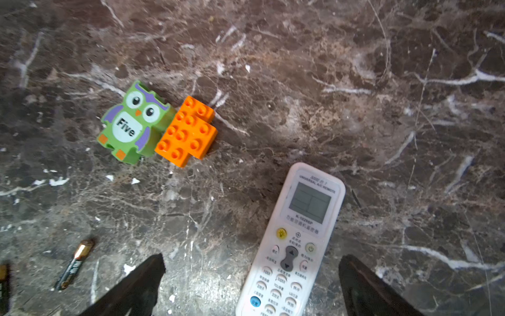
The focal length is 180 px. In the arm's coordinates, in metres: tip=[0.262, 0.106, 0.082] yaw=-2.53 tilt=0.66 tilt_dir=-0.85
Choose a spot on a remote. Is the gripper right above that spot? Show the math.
Remote: pixel (295, 246)
Spot straight below the gripper: (255, 236)
Error right in the picture ≈ 0.034 m
Error up in the picture ≈ -0.003 m
Picture right, in the arm's axes = (cos(yaw), sin(yaw)) = (cos(-2.53), sin(-2.53)) = (-0.819, -0.574)
Picture up, in the arm's axes = (-sin(yaw), cos(yaw)) = (0.574, -0.819)
Move = error right * picture right + error up * picture up = 0.034 * (-0.819, -0.574) + (-0.003) * (0.574, -0.819) = (-0.030, -0.017) m
Target = tip + move = (0.262, 0.106) + (-0.030, -0.017) = (0.232, 0.089) m
Distance to move = sqrt((-0.030)^2 + (-0.017)^2) = 0.034 m
Lined up (within 0.02 m)? 0.034 >= 0.02, so no
